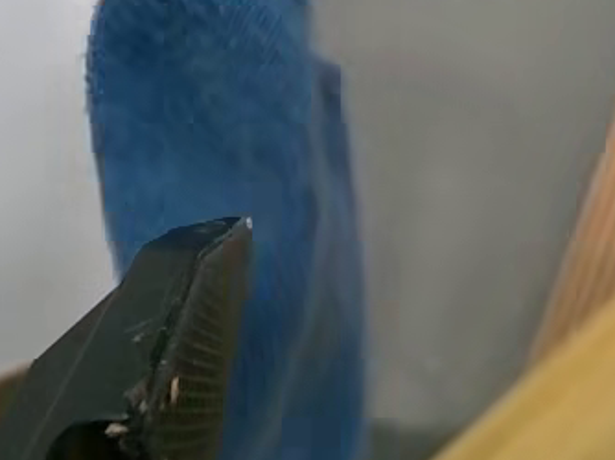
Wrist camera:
What is the depth separation between point (293, 210) and point (542, 427), the farther of the two? A rough figure will do.
Answer:
15 centimeters
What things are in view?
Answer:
Fuzzy blue fabric, a black jaw-like part, a yellow object, a brown wood-like object, a grey-white background
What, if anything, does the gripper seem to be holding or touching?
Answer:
Possibly touching blue fabric; no clear grip
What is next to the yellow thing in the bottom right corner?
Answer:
A light brown thing that looks like wood is next to it, at the right edge.
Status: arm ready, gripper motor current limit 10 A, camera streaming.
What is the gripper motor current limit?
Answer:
The gripper motor current limit is 10 A.
